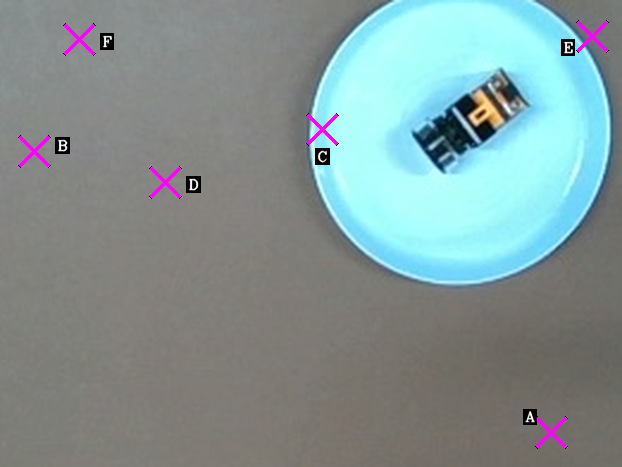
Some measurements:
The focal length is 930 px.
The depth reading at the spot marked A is 62 cm.
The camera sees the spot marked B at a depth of 62 cm.
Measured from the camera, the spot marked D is 61 cm away.
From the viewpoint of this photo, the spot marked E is 58 cm away.
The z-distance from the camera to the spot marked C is 59 cm.
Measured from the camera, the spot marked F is 60 cm away.
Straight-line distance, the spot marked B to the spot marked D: 9 cm.
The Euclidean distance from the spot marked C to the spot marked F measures 17 cm.
